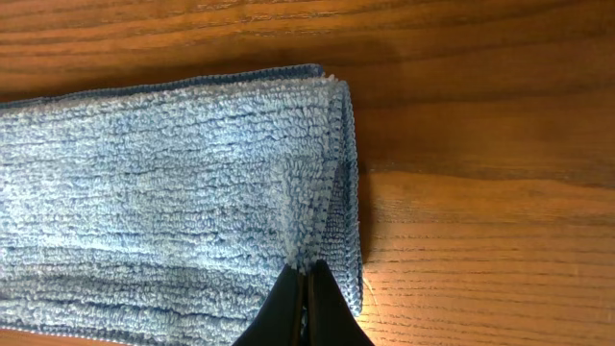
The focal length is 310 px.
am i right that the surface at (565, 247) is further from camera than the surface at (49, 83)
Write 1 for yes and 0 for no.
0
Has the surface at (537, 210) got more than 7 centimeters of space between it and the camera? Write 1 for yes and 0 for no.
1
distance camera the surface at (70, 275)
15.0 centimeters or so.
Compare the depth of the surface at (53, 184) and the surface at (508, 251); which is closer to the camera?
The closer one is the surface at (508, 251).
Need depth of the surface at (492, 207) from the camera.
It's roughly 12.0 centimeters from the lens.
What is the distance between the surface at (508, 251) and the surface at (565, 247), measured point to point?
Somewhere around 1.9 centimeters.
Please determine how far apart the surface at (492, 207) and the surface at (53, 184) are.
Around 19.0 centimeters, point to point.
